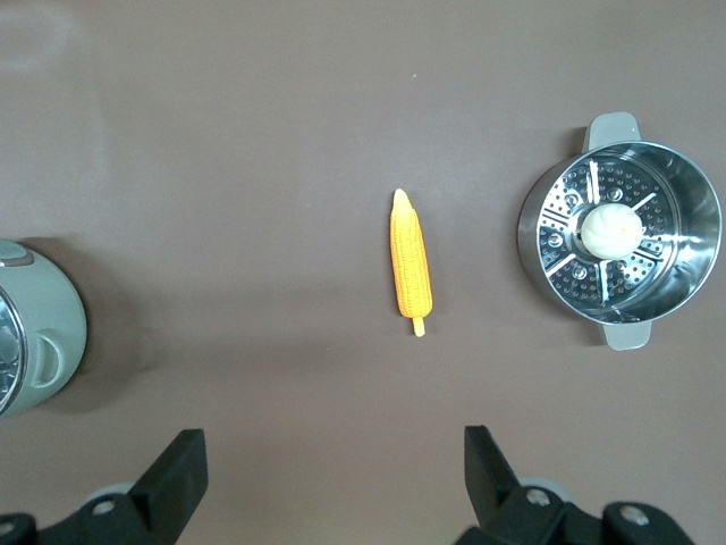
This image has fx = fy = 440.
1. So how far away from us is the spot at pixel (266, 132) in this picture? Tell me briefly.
Around 0.624 m.
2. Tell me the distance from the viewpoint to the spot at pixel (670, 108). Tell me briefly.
0.608 m or so.
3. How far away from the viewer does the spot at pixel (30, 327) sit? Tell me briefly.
Roughly 0.532 m.
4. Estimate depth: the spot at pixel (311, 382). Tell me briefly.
Its depth is about 0.665 m.
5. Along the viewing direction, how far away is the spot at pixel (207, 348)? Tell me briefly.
Looks like 0.662 m.
